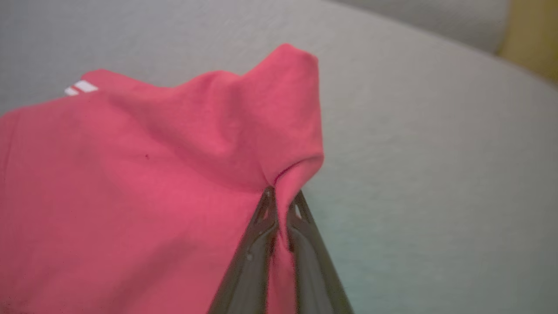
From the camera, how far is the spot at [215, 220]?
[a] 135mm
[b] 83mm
a
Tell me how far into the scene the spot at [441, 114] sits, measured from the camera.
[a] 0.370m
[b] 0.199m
b
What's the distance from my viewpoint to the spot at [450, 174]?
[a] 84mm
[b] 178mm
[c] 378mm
b
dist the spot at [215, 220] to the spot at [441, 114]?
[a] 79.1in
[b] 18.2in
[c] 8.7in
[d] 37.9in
c
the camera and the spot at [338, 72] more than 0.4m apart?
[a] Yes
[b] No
b
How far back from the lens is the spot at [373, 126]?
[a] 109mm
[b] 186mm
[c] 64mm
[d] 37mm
b
